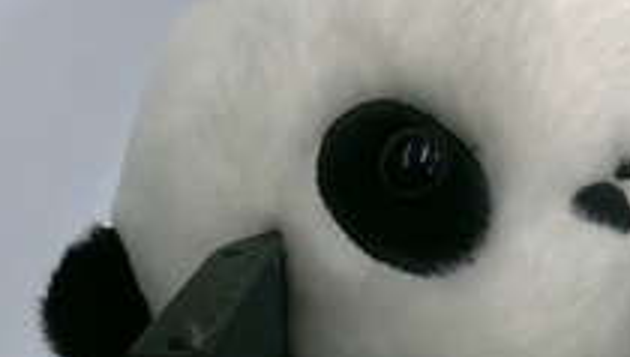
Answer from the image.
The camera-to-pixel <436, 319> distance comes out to 83 millimetres.
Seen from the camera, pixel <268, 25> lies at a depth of 96 millimetres.
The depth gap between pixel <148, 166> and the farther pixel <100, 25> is 131 millimetres.
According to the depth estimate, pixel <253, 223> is 96 millimetres from the camera.
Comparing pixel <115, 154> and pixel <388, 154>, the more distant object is pixel <115, 154>.
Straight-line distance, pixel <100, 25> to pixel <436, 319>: 186 millimetres.
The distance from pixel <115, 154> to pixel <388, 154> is 143 millimetres.
